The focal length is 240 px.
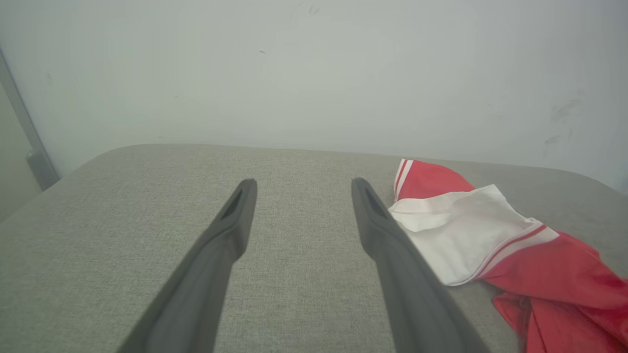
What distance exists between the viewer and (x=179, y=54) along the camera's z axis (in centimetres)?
52.6

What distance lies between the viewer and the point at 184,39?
0.512 m

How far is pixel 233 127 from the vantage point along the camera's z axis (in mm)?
618

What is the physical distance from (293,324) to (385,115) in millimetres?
542

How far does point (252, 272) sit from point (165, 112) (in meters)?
0.531

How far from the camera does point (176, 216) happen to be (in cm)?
28.2

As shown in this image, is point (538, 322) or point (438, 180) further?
point (438, 180)

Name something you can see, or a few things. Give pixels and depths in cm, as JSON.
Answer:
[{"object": "garment", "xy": [491, 235], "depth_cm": 22.0}]

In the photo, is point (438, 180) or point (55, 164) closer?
point (438, 180)

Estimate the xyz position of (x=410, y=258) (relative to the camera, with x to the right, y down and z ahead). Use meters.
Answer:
(0.028, 0.025, 0.067)

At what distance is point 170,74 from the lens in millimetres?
546

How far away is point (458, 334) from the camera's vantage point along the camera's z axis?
1.95 inches

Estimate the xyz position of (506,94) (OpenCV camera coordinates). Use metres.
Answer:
(0.505, -0.195, 0.607)

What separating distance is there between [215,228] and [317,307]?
0.562 ft

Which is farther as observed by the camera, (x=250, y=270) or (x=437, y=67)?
(x=437, y=67)

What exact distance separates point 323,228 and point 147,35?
0.560 m

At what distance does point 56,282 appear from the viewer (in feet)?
0.661

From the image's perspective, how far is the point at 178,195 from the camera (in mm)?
316
